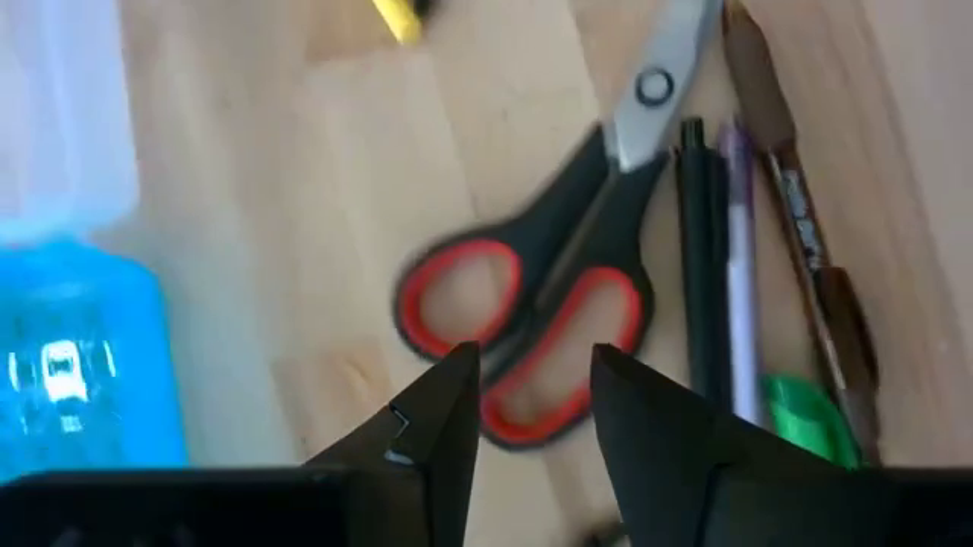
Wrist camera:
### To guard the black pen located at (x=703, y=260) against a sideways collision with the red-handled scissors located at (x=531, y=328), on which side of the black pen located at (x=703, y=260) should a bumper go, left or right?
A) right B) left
B)

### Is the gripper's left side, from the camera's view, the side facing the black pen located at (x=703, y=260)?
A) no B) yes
A)

